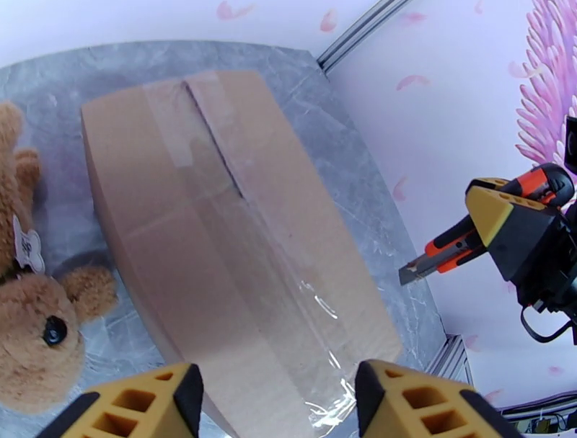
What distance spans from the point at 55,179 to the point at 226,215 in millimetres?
234

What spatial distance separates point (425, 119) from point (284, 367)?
1.890 ft

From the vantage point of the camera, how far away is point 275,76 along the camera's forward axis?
499 mm

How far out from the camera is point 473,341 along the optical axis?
57.1 centimetres

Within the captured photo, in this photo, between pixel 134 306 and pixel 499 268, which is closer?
pixel 499 268

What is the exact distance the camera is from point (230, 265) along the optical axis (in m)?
0.148

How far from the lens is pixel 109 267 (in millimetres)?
258

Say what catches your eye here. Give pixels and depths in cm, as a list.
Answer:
- brown teddy bear (42, 338): 12.4 cm

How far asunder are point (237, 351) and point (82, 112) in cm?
15.3

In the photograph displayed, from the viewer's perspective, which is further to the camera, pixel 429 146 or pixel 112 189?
pixel 429 146

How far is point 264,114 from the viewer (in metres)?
0.191

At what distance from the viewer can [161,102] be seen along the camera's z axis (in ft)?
0.500

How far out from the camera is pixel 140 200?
0.448 feet

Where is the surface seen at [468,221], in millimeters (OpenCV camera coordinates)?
(144, -2, 202)

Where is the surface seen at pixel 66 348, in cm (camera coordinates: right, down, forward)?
(-13.7, 7.9, 14.1)

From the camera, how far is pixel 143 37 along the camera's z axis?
0.352 meters

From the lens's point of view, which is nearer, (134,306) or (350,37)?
(134,306)

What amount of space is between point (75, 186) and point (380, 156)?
23.41 inches
